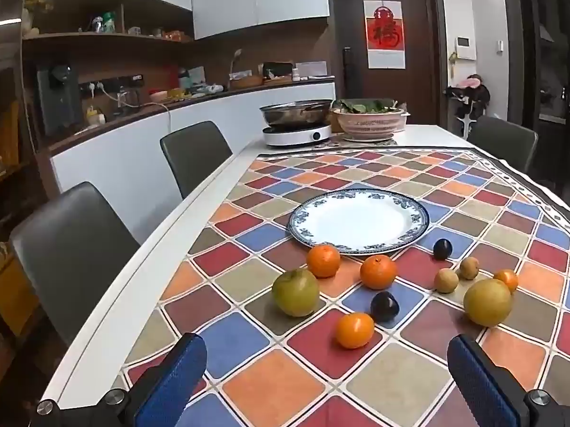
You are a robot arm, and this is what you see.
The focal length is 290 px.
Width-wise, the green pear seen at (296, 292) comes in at 1.8 inches.
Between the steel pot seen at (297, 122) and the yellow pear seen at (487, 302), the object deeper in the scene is the steel pot.
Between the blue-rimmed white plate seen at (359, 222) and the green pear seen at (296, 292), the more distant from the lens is the blue-rimmed white plate.
